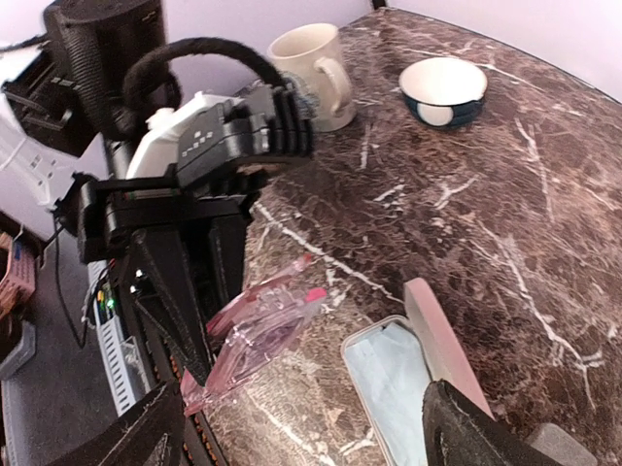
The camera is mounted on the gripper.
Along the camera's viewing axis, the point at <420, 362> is 25.9 centimetres out.
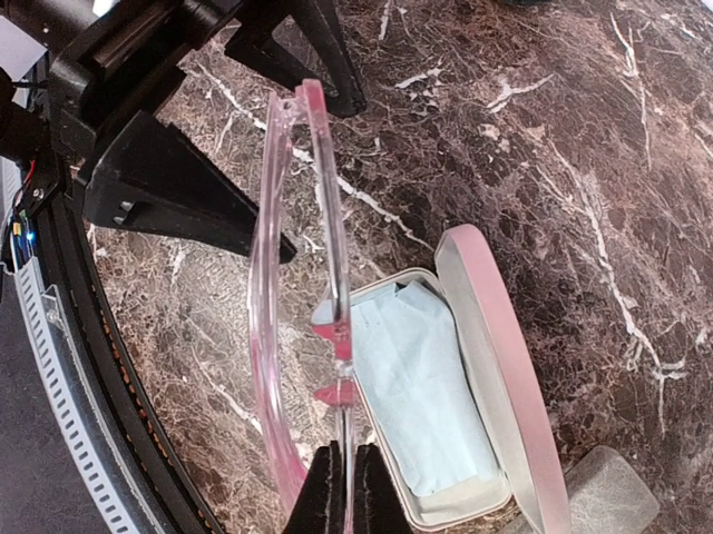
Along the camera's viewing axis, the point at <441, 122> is 25.8 centimetres out.
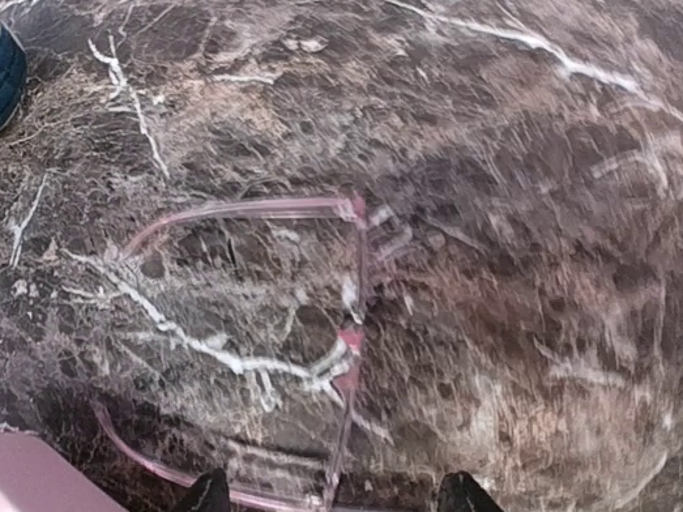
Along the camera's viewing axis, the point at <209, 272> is 24.0 centimetres out.
